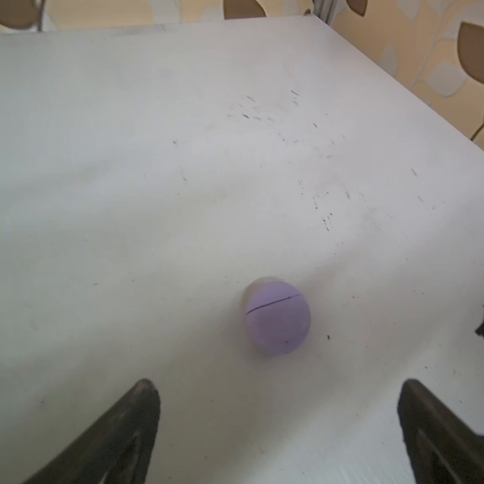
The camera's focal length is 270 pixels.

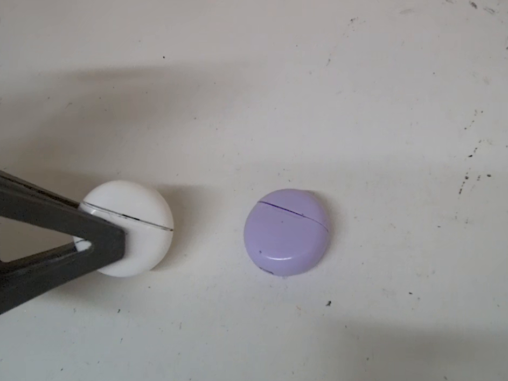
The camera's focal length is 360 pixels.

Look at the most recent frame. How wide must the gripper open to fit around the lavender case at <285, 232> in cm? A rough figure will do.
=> Around 5 centimetres
